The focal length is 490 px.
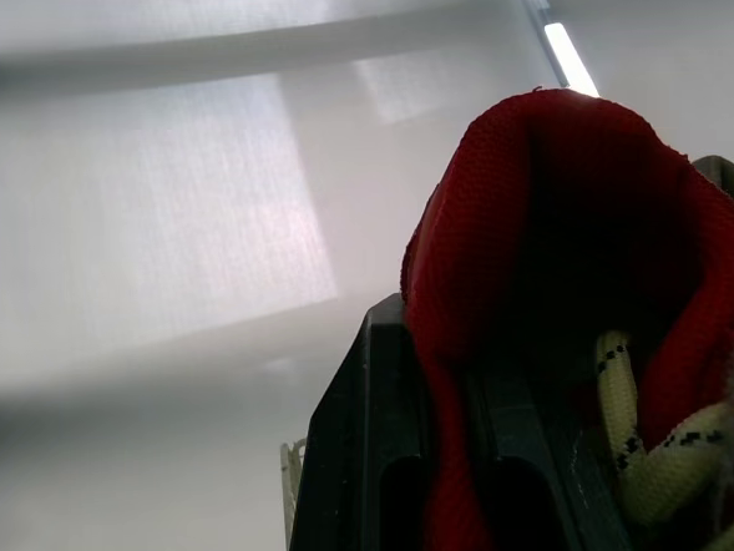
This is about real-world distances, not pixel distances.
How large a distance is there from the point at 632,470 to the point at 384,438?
0.033 m

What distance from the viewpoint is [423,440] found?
0.200 ft

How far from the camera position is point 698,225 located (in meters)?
0.069

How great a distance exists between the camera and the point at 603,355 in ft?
0.248

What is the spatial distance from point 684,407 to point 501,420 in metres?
0.025

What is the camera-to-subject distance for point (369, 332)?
7.5 cm

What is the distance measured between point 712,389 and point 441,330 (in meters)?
0.036

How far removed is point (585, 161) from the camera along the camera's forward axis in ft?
0.231

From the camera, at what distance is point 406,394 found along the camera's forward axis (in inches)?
2.61

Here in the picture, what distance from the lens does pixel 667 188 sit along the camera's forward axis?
0.071m

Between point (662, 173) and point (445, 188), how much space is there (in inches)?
1.29

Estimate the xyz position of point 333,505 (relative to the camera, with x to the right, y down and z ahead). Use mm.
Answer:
(-4, 26, 56)

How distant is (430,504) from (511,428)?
1.4 cm

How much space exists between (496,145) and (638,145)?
2.2 cm

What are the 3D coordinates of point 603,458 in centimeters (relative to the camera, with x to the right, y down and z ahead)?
(3.3, 2.5, 6.7)

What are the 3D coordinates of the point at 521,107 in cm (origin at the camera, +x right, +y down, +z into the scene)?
(2.2, -2.3, 6.7)

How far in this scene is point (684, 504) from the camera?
2.35 inches

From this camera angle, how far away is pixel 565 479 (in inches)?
2.26
